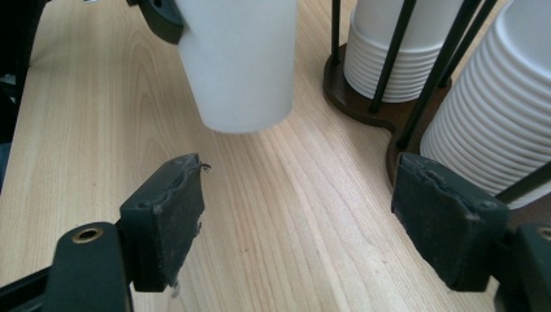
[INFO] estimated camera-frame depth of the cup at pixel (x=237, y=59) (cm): 12
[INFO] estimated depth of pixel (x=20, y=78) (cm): 31
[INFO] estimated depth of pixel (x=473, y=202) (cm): 7
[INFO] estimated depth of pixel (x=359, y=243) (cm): 18
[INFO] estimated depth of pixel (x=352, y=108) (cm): 23
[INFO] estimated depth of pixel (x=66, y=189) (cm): 23
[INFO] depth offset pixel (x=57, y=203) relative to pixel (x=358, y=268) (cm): 5
